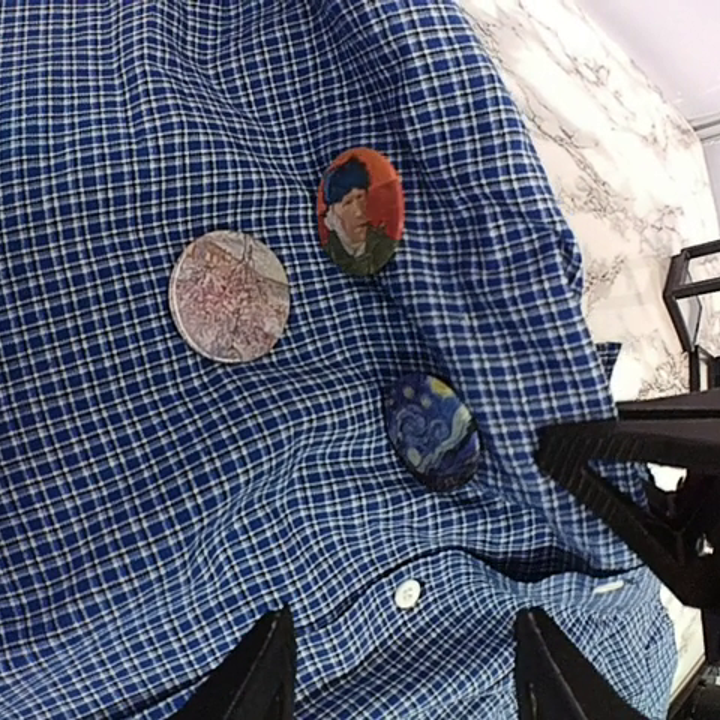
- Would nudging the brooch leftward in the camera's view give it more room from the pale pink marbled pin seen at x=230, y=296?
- no
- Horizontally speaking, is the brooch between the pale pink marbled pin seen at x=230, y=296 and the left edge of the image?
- no
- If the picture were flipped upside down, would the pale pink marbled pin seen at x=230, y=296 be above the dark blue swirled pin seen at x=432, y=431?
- no
